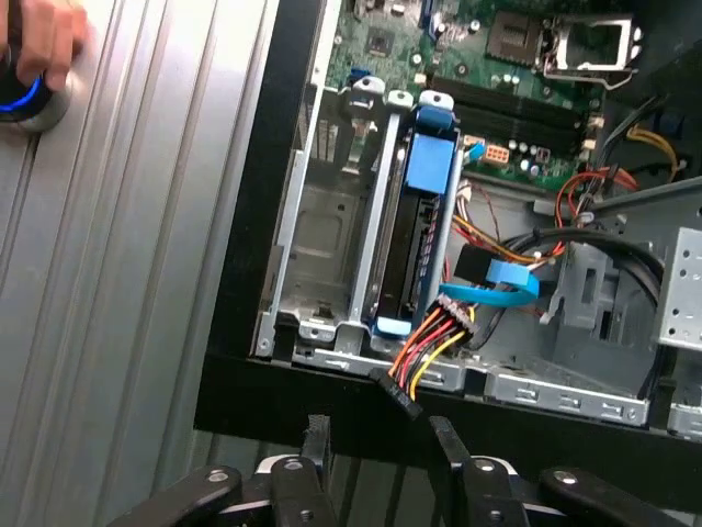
**What distance is point (x=369, y=458) from the camera at? [meters] Reply in plain English.**
Somewhere near 0.195 m.

**What distance is point (x=653, y=113) from the camera at? [meters] Reply in plain English.**
Somewhere near 0.358 m.

**What distance is point (x=210, y=235) from the camera at? [meters] Reply in plain English.**
Somewhere near 0.363 m.

**What distance is the disk at (x=422, y=235) from the camera at? [meters] Reply in plain English.**
Somewhere near 0.220 m.

**What distance is point (x=105, y=334) from the camera at? [meters] Reply in plain English.**
Somewhere near 0.357 m.

**What distance is point (x=158, y=193) from the camera at? [meters] Reply in plain English.**
Somewhere near 0.360 m.

**From point (x=210, y=235), how far is the disk at (x=422, y=235)? [meters] Reply in plain English.**
Close to 0.211 m.

